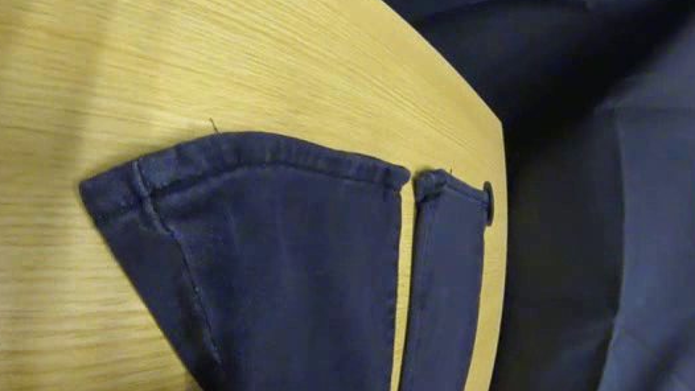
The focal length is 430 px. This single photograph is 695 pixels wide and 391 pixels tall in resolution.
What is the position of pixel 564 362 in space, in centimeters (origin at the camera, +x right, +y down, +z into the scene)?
(35.1, 26.6, 54.2)

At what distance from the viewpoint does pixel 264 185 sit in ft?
0.52

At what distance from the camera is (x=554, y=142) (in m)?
0.61

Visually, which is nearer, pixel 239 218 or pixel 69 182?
pixel 69 182

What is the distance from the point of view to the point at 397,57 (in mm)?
292

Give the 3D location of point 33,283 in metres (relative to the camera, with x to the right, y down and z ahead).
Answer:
(-0.080, 0.025, 0.085)

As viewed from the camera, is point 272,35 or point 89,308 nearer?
point 89,308

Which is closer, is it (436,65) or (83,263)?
(83,263)

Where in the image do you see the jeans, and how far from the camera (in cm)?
(271, 287), 15.7 cm

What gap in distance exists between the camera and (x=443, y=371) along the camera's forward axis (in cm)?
32.3

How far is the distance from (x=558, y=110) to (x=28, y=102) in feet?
2.39

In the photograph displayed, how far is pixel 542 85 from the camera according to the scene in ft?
2.19

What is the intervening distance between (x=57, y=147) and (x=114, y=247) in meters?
0.04

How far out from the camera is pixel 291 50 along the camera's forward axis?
187 mm

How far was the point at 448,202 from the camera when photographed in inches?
12.51

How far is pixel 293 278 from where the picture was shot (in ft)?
0.55

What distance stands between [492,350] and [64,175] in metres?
0.60

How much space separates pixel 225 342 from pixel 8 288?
0.258ft
